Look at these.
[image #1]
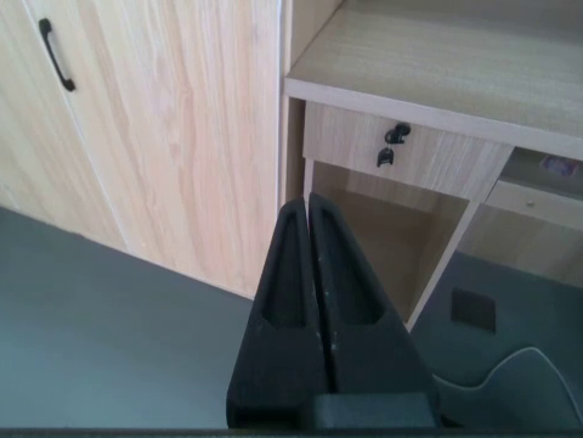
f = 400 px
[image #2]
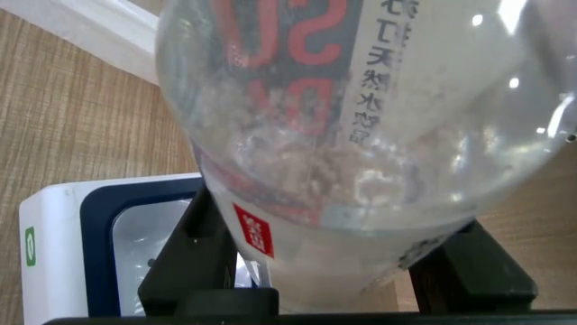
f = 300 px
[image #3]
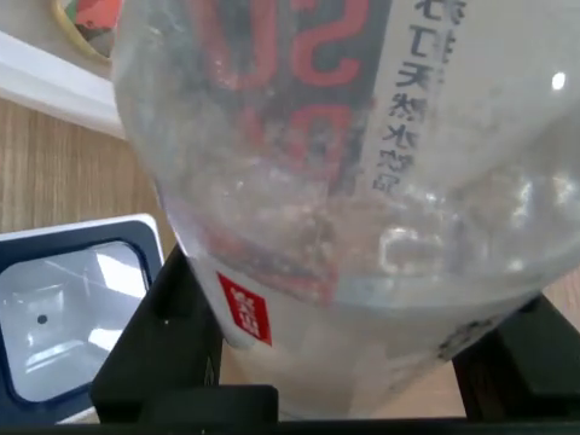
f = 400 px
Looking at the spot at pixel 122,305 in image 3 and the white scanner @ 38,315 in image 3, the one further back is the spot at pixel 122,305 in image 3.
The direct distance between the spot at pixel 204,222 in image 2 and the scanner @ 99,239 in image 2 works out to 8.3 centimetres.
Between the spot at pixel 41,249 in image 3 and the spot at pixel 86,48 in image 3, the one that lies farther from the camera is the spot at pixel 86,48 in image 3.
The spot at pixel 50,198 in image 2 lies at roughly 13.1 centimetres from the camera.
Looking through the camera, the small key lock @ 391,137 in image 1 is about 57.4 centimetres away.
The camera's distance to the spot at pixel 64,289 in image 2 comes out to 12.6 centimetres.
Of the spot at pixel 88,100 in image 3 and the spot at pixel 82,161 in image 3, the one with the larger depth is the spot at pixel 82,161 in image 3.
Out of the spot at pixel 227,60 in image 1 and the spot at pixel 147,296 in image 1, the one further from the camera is the spot at pixel 147,296 in image 1.
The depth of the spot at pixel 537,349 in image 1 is 107.3 centimetres.
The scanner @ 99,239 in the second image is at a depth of 13.6 centimetres.
